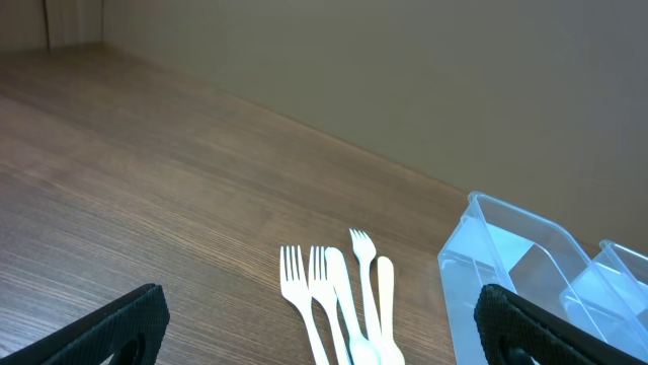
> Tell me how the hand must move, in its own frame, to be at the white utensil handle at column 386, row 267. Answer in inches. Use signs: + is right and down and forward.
[+2.7, +6.9, +8.6]
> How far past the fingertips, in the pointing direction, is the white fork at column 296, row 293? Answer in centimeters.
15.7
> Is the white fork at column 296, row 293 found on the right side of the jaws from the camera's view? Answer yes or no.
no
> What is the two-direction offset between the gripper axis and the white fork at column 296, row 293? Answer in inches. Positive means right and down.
[-1.0, +6.0]
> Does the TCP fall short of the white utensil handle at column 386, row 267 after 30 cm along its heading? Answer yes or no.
no
